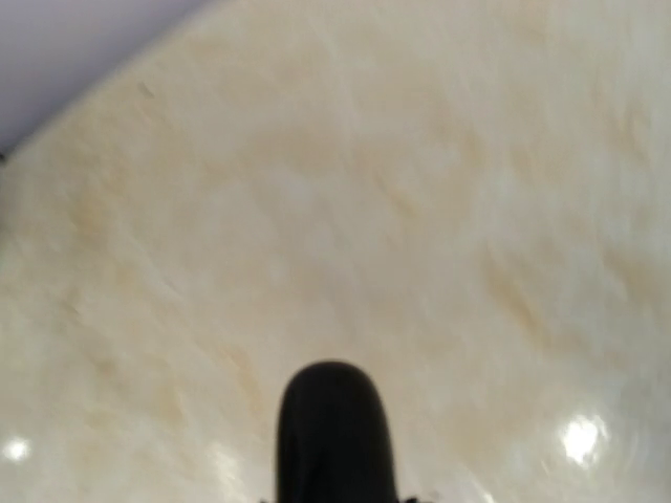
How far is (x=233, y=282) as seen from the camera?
33.2 cm

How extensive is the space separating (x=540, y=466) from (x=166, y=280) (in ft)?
0.858

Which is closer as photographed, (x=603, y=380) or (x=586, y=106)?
(x=603, y=380)

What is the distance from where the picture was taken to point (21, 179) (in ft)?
1.797

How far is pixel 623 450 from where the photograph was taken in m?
0.195

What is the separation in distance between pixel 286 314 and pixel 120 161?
0.872ft

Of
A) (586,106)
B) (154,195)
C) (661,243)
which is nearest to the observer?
(661,243)

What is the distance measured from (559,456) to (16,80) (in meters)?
0.667

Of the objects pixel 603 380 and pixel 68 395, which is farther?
pixel 68 395

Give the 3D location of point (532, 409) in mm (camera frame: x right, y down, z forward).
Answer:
(88, 69, 220)

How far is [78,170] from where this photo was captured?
498 mm

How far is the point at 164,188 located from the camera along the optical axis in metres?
0.418

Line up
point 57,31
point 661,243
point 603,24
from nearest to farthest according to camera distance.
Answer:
point 661,243 < point 603,24 < point 57,31

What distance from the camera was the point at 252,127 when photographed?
16.30 inches

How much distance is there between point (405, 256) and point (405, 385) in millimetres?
74

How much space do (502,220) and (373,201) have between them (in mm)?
80

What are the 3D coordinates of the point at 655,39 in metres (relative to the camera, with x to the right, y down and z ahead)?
(0.212, -0.139, 0.303)

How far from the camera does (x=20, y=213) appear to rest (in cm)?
50.6

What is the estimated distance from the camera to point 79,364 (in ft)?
1.151

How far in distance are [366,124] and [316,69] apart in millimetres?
93

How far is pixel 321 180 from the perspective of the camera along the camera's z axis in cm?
35.0

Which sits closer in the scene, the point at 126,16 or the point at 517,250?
the point at 517,250

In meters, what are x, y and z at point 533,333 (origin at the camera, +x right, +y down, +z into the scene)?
(0.094, 0.038, 0.239)
